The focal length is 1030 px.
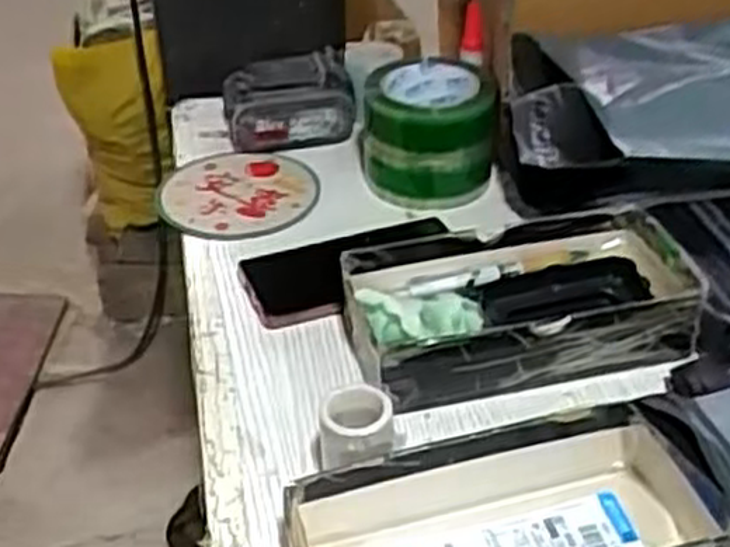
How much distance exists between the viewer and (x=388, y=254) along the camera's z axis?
707mm

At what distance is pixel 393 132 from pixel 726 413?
0.349m

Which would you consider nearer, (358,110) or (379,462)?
(379,462)

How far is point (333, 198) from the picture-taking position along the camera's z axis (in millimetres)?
856

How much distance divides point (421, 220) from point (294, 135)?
166mm

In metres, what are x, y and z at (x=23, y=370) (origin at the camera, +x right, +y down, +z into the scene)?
(-0.614, 0.175, 1.856)

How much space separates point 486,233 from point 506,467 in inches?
7.67

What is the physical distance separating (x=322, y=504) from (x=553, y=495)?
0.471ft

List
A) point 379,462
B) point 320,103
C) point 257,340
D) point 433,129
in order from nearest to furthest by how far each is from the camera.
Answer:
point 379,462 < point 257,340 < point 433,129 < point 320,103

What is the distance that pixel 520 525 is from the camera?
1.867ft

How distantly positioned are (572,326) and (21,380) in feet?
4.592

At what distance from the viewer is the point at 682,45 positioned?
90.6 centimetres

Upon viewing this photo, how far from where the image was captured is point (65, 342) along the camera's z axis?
200.1cm

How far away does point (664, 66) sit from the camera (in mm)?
887

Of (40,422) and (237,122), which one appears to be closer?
(237,122)

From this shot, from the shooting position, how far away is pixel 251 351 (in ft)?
2.305

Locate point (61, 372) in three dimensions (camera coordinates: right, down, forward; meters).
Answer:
(-0.551, 0.180, 1.874)

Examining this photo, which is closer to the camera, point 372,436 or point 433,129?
point 372,436

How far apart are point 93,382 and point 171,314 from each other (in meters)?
0.222

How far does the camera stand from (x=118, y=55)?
1732 mm

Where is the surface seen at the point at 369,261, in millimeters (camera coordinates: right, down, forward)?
(3, -8, 706)

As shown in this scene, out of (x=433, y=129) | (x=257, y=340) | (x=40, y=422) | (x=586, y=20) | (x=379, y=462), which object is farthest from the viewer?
(x=40, y=422)

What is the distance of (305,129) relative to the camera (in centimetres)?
92.2
